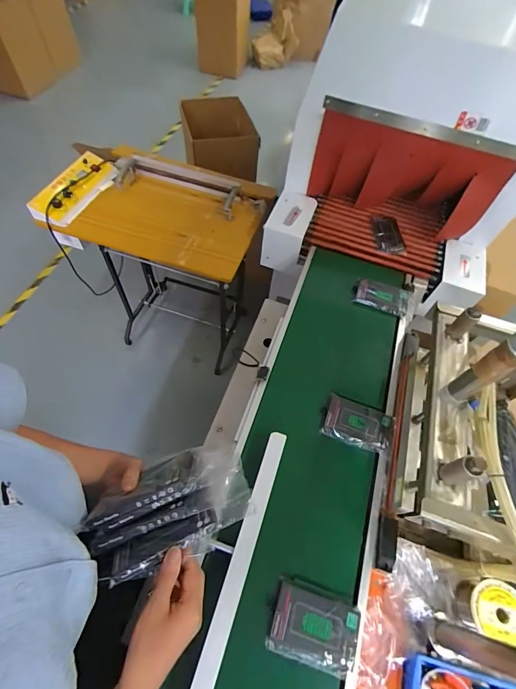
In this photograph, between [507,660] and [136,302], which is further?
[136,302]

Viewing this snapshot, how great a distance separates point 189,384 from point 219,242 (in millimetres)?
857

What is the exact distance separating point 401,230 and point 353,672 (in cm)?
103.9

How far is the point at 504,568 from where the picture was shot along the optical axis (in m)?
0.524

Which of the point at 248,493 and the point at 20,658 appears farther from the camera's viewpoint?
the point at 248,493

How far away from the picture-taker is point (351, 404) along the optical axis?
2.394 ft

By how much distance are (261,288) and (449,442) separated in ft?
3.691

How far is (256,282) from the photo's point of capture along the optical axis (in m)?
1.510

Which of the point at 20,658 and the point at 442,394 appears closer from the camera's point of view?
the point at 20,658

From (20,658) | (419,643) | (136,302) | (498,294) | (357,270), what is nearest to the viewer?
(20,658)

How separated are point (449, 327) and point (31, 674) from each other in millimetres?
680

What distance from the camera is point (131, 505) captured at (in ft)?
1.388

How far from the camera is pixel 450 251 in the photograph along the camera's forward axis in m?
0.986

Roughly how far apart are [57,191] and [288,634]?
4.002 feet

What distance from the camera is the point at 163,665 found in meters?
0.347

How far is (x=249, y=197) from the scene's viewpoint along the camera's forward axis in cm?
114.8

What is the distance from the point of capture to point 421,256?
0.991 meters

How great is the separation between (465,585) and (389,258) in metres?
0.787

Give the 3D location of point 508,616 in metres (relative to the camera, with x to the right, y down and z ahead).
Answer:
(0.417, 0.451, 0.559)

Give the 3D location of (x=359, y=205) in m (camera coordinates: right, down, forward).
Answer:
(0.316, -0.433, 1.047)

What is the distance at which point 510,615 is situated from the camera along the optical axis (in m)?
0.559

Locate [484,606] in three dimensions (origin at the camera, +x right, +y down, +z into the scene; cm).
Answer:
(38.0, 43.8, 56.4)

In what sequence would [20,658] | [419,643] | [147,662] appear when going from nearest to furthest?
[20,658] → [147,662] → [419,643]
